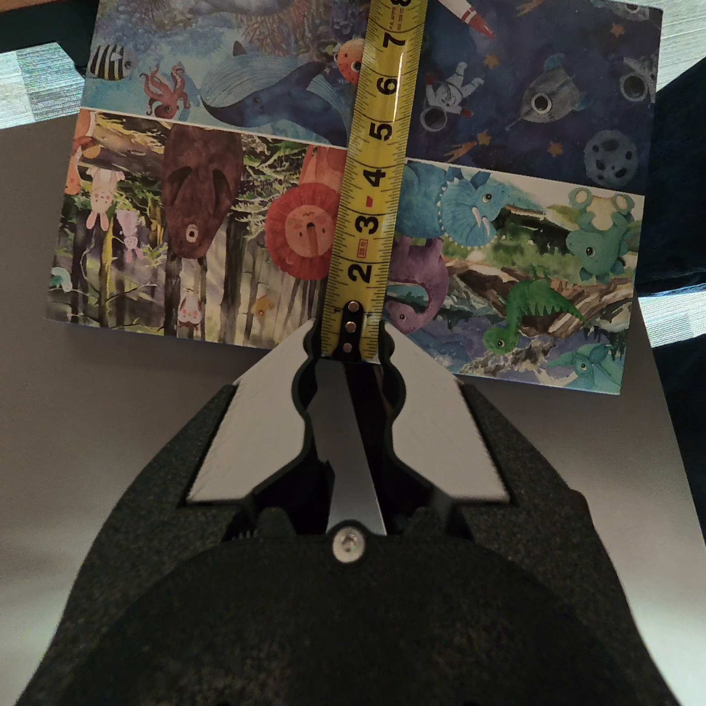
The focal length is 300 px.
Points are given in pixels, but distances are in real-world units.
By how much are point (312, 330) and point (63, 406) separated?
0.149 metres

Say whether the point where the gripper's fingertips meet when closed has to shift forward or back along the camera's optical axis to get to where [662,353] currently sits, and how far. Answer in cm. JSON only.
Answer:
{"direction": "forward", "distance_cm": 13.8}

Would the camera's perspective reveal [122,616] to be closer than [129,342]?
Yes

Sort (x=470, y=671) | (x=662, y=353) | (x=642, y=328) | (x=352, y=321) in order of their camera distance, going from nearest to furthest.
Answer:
(x=470, y=671) < (x=352, y=321) < (x=642, y=328) < (x=662, y=353)

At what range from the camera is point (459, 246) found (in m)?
0.156

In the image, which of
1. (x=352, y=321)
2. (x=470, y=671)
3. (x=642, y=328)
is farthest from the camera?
(x=642, y=328)

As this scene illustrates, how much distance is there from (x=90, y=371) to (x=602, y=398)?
0.285 metres

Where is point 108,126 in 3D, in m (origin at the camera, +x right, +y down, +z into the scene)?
(-0.124, -0.115, 0.150)

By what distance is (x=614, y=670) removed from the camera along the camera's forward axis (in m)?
0.039

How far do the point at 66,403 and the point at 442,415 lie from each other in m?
0.196

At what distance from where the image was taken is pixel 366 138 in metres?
0.146

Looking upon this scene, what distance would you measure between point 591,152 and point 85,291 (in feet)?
0.906

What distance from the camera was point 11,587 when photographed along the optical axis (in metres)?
0.156

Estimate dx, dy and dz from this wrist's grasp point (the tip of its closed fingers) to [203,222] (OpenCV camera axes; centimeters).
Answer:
(-7.8, -5.3, 0.1)

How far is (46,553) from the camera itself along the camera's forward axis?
0.516 ft

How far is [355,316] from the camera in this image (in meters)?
0.145

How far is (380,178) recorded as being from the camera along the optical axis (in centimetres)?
14.5

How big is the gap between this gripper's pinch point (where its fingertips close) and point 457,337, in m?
0.056

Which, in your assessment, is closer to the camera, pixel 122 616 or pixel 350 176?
pixel 122 616

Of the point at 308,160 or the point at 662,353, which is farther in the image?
the point at 662,353

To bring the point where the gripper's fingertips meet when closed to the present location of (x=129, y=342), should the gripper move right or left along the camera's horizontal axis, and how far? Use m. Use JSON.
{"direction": "left", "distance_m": 0.123}

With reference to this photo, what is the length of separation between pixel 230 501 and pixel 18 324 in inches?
7.47

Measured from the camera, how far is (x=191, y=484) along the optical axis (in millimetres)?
65

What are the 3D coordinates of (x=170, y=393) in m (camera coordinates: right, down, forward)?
(-0.100, 0.022, 0.163)

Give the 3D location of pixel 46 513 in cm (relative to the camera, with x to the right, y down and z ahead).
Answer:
(-16.3, 8.5, 15.8)

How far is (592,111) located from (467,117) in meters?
0.069

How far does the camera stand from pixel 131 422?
161 mm
